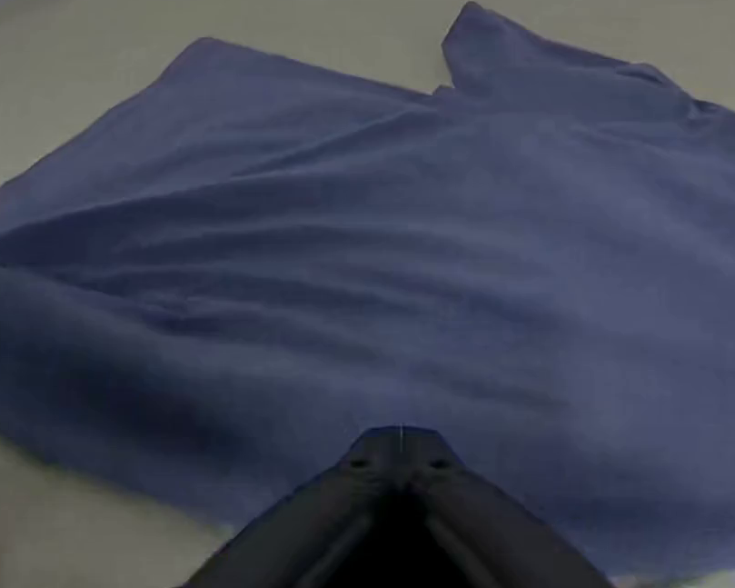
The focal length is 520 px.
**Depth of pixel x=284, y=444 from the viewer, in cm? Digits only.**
17.9

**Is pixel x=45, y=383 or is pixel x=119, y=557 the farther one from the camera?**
pixel x=45, y=383

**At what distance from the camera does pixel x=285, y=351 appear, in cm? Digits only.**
20.0

